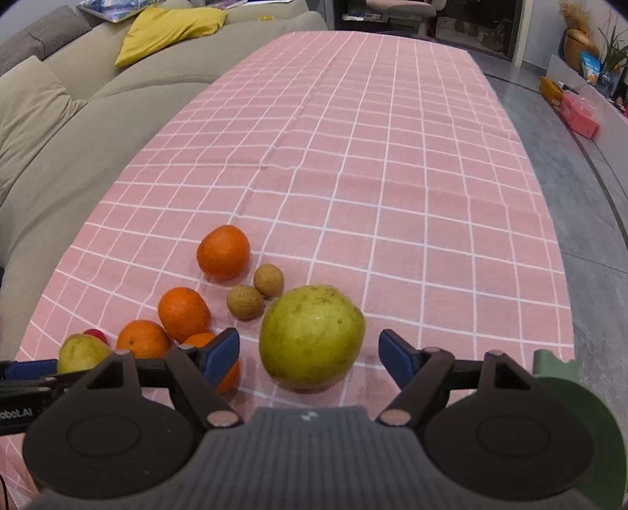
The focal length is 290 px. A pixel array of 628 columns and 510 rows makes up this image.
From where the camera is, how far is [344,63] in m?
0.505

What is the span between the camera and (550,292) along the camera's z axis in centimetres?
20.7

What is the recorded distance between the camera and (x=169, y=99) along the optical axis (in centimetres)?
52.5

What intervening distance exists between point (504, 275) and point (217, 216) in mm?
281

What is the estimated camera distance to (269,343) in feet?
0.531

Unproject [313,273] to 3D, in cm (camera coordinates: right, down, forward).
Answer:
(0.4, 0.8, 24.1)

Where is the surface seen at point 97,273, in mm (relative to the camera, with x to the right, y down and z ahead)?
(-235, 10, 265)

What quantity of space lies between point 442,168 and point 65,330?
45.8 cm

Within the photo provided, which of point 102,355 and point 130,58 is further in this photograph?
point 130,58

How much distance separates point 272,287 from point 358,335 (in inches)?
3.34

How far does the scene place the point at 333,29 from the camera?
1.889m

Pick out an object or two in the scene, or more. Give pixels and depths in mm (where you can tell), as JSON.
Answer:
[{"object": "yellow cushion", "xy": [169, 29], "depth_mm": 793}, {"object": "beige fabric sofa", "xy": [79, 128], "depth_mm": 517}, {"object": "dark green bowl", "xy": [581, 416]}, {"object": "pink checked tablecloth", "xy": [392, 165], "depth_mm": 309}]

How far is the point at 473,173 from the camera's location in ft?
0.973

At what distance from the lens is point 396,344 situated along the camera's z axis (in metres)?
0.113

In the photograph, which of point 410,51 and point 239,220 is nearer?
point 239,220

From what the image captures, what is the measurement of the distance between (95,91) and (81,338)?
3.689 feet

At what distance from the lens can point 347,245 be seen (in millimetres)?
254

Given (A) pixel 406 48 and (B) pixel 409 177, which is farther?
(A) pixel 406 48
